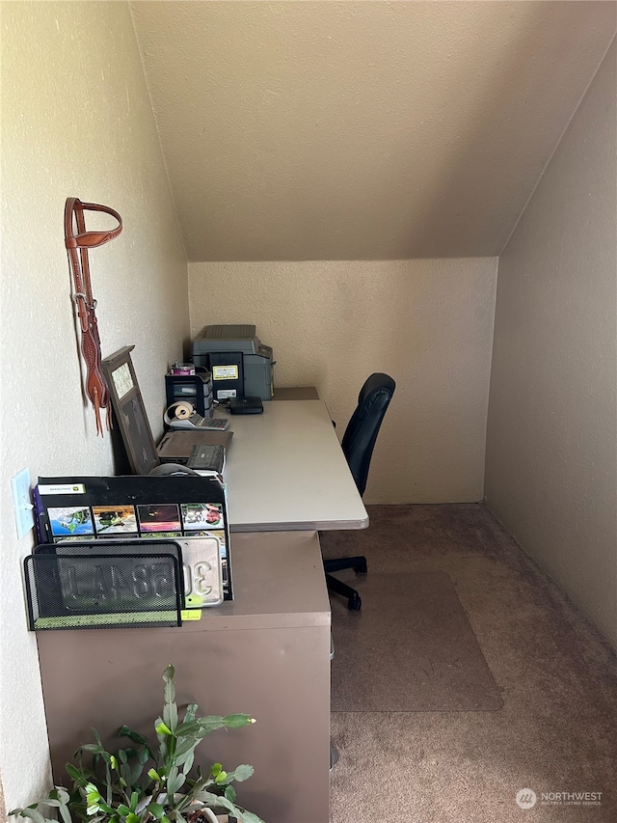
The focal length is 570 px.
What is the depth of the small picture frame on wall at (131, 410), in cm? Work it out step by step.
Edge pixels: (115, 351), (144, 475)
Physical size ~ 36.3 cm
Size in the image = sqrt((144 - 115)**2 + (475 - 351)**2) = 127 px
Depth = focal length * physical size / size in the image = 570 * 36.3 / 127 = 162.9 cm
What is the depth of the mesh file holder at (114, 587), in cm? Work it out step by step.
Edge pixels: (24, 588), (182, 583)
Physical size ~ 30.7 cm
Size in the image = sqrt((182 - 24)**2 + (588 - 583)**2) = 158 px
Depth = focal length * physical size / size in the image = 570 * 30.7 / 158 = 110.8 cm
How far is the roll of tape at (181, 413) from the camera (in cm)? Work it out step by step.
Edge pixels: (163, 419), (195, 411)
Physical size ~ 12.8 cm
Size in the image = sqrt((195 - 163)**2 + (419 - 411)**2) = 33 px
Depth = focal length * physical size / size in the image = 570 * 12.8 / 33 = 221.1 cm
